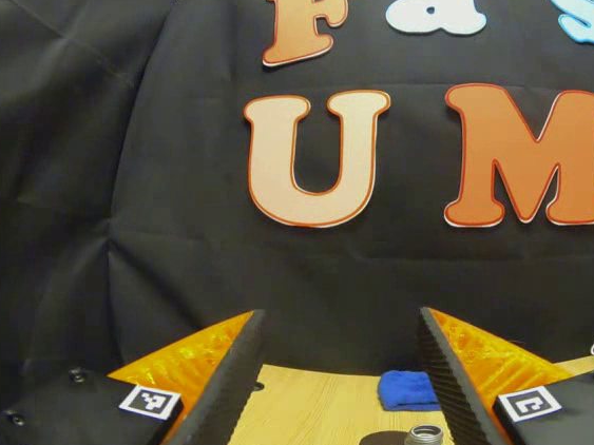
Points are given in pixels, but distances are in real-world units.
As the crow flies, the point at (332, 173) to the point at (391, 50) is 31.4 centimeters.
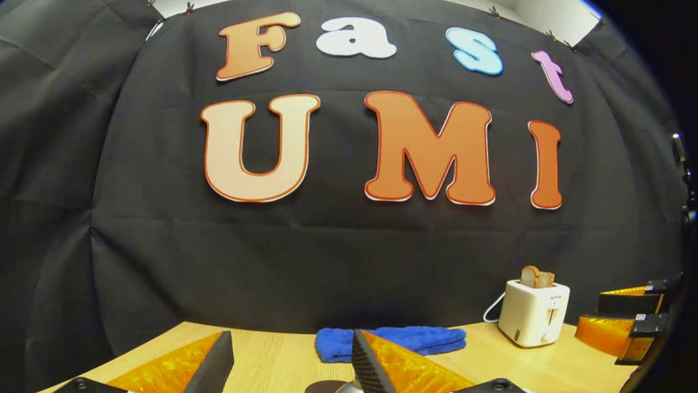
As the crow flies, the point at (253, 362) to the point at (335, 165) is 51.0 centimeters.
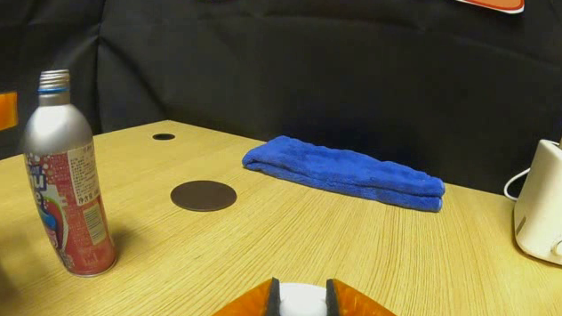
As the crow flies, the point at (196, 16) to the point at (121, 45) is 29.5 centimeters.
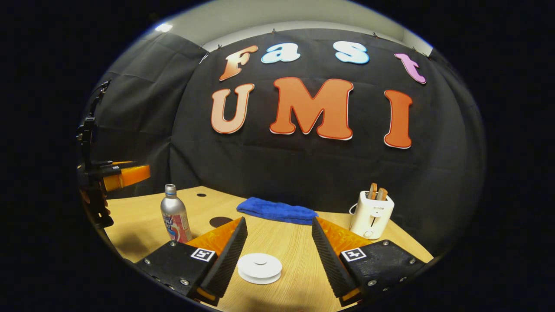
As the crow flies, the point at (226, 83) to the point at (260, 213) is 84.1 centimeters.
